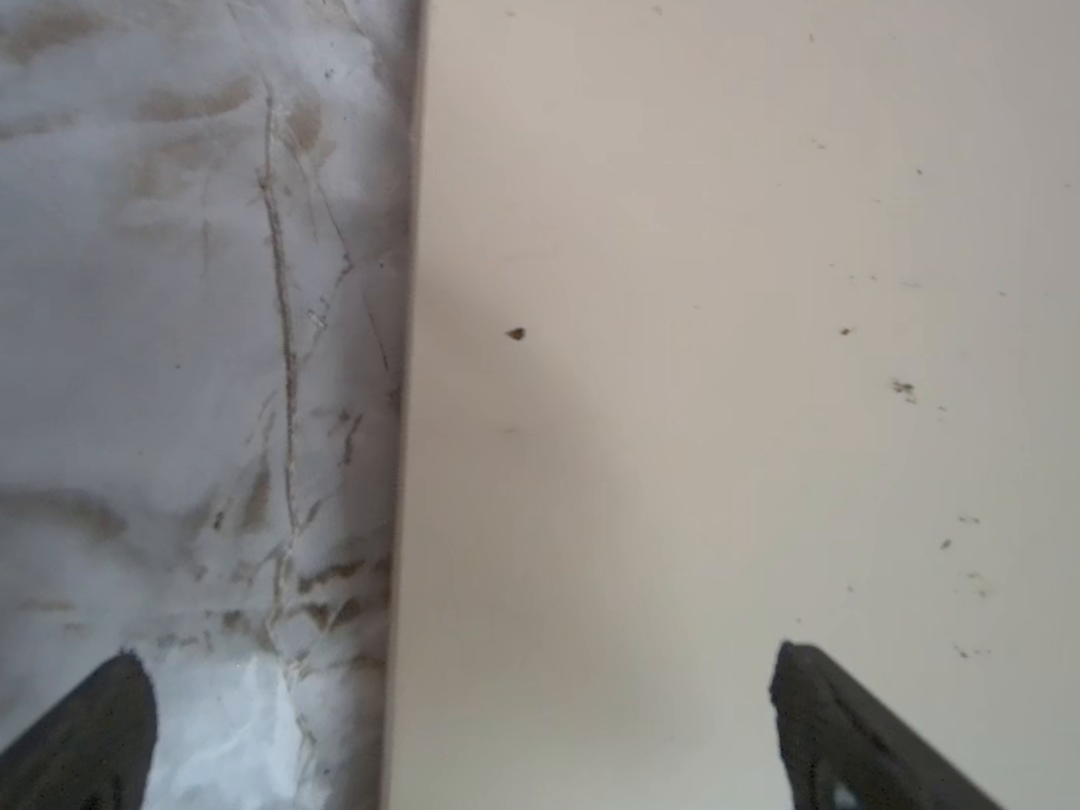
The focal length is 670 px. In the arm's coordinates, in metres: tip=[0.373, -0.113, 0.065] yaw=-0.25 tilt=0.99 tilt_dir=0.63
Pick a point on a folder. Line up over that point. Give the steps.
Folder: at (815, 205)
Going straight down, the gripper lands at: (263, 639)
Offset right in the image ≈ 0.093 m
Offset up in the image ≈ 0.088 m
Image right, in the arm's axes = (cos(yaw), sin(yaw)) = (cos(-0.25), sin(-0.25)) = (0.969, -0.247)
Image up, in the arm's axes = (-sin(yaw), cos(yaw)) = (0.247, 0.969)
Move = offset right × image right + offset up × image up = 0.093 × (0.969, -0.247) + 0.088 × (0.247, 0.969) = (0.112, 0.062) m
Target = tip + move = (0.373, -0.113) + (0.112, 0.062) = (0.485, -0.051) m
Distance to move = √(0.112² + 0.062²) = 0.128 m
Already lined up (within 0.02 m)? 0.128 ≥ 0.02, so no
